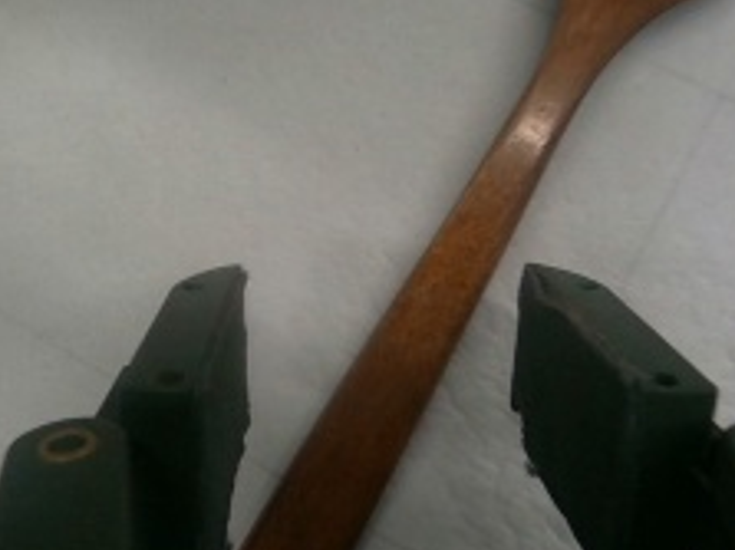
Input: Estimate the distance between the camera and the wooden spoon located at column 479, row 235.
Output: 11.5 cm
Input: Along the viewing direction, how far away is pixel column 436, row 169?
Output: 12.5 cm
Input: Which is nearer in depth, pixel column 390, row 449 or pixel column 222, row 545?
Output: Pixel column 222, row 545
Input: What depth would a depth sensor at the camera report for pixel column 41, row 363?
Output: 12.2 cm
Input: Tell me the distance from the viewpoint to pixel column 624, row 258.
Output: 12.4 cm
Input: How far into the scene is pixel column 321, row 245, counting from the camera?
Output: 12.4 cm
